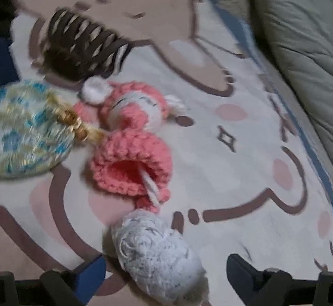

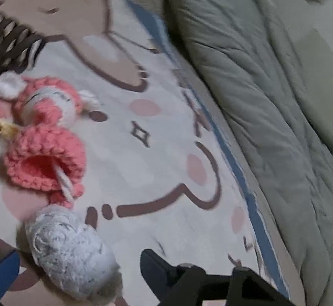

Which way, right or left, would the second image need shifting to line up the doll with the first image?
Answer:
right
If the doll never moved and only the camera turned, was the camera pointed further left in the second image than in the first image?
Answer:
no
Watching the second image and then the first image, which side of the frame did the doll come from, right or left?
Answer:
left
